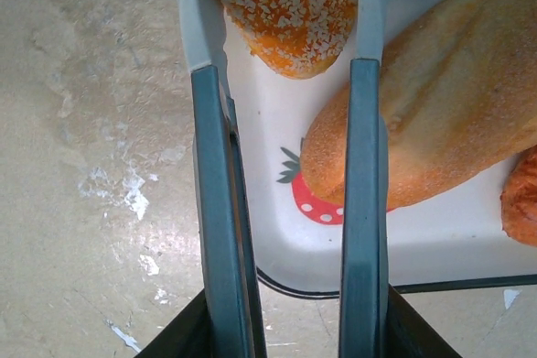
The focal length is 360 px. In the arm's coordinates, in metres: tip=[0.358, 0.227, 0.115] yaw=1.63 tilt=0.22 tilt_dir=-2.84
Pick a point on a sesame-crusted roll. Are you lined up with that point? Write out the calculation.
Sesame-crusted roll: at (284, 5)
Going straight down, the gripper lands at: (308, 194)
Offset right in the picture ≈ -0.006 m
Offset up in the picture ≈ 0.080 m
Picture right, in the arm's axes = (cos(yaw), sin(yaw)) = (cos(1.63), sin(1.63)) = (-0.059, 0.998)
Picture up, in the arm's axes = (-sin(yaw), cos(yaw)) = (-0.998, -0.059)
Move = offset right * picture right + offset up * picture up = -0.006 * (-0.059, 0.998) + 0.080 * (-0.998, -0.059) = (-0.079, -0.011) m
Target = tip + move = (0.358, 0.227) + (-0.079, -0.011) = (0.279, 0.216) m
Length of the move = sqrt((-0.079)^2 + (-0.011)^2) = 0.080 m
Lined up (within 0.02 m)? 0.080 >= 0.02, so no
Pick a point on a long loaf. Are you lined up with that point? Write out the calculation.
Long loaf: at (476, 96)
Going straight down, the gripper lands at: (308, 194)
Offset right in the picture ≈ 0.060 m
Offset up in the picture ≈ 0.050 m
Picture right, in the arm's axes = (cos(yaw), sin(yaw)) = (cos(1.63), sin(1.63)) = (-0.059, 0.998)
Picture up, in the arm's axes = (-sin(yaw), cos(yaw)) = (-0.998, -0.059)
Move = offset right * picture right + offset up * picture up = 0.060 * (-0.059, 0.998) + 0.050 * (-0.998, -0.059) = (-0.053, 0.057) m
Target = tip + move = (0.358, 0.227) + (-0.053, 0.057) = (0.305, 0.284) m
Length of the move = sqrt((-0.053)^2 + 0.057^2) = 0.078 m
Lined up (within 0.02 m)? 0.078 >= 0.02, so no
